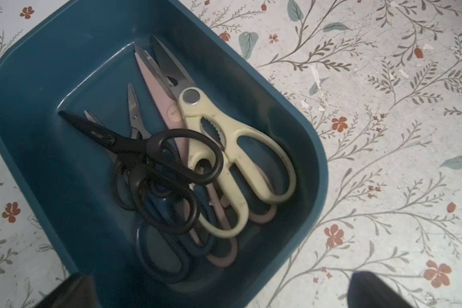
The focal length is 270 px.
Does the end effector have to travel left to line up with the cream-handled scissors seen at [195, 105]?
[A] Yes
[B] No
A
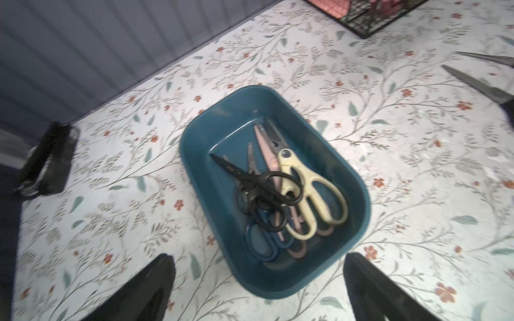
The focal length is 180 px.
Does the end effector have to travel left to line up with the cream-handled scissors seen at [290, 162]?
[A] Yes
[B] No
B
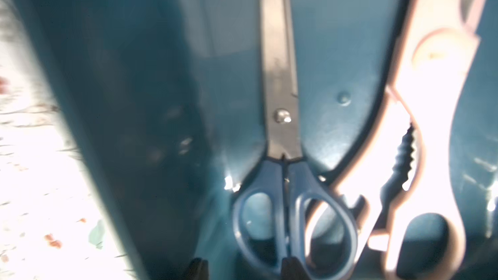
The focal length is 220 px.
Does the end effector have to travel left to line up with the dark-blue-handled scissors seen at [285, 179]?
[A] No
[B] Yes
A
